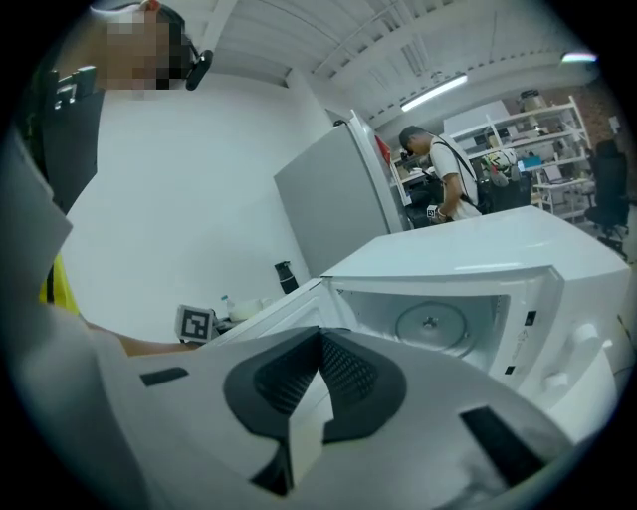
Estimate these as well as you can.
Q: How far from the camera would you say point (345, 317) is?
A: about 12.7 inches
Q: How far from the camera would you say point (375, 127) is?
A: about 100.6 inches
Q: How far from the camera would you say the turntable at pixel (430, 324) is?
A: about 11.8 inches
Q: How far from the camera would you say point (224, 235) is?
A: about 27.7 inches
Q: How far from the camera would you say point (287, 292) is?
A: about 33.3 inches
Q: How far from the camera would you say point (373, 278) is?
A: about 8.8 inches
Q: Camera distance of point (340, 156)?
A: about 22.2 inches
